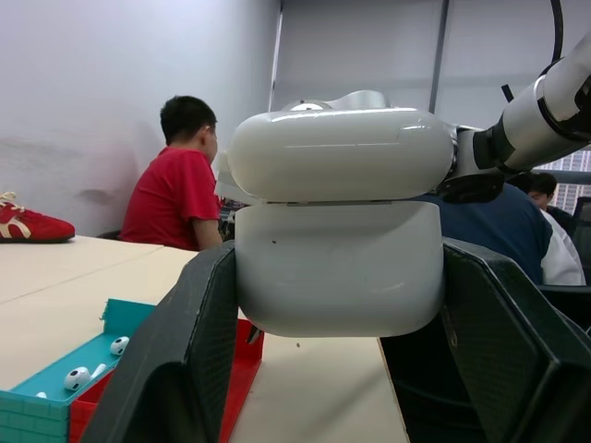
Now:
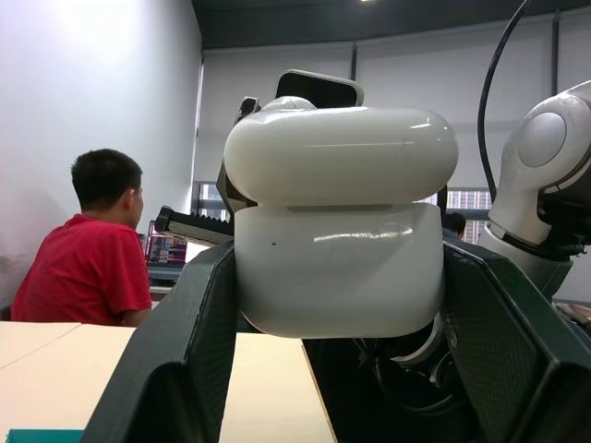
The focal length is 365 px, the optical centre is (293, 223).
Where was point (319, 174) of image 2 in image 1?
moved
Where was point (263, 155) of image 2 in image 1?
moved
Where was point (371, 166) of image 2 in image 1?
moved
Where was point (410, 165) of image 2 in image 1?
moved
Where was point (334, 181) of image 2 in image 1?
moved
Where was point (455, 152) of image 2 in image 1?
on the gripper
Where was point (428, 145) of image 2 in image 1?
on the gripper
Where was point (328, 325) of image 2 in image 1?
on the gripper
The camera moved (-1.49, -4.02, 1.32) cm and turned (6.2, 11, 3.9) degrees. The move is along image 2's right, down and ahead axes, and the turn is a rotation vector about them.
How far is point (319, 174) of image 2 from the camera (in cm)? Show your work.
Match in image 1: it moved, so can't triangulate
Depth by eye ≈ 7.8 cm
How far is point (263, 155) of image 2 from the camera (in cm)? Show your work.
Match in image 1: it moved, so can't triangulate
Depth by eye ≈ 7.9 cm
